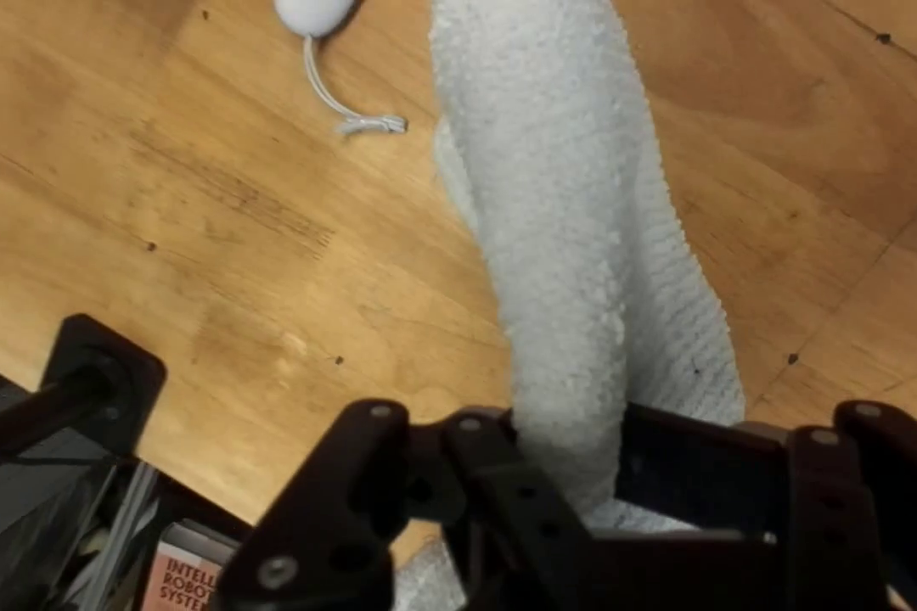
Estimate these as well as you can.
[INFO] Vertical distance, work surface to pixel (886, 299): 0.0 cm
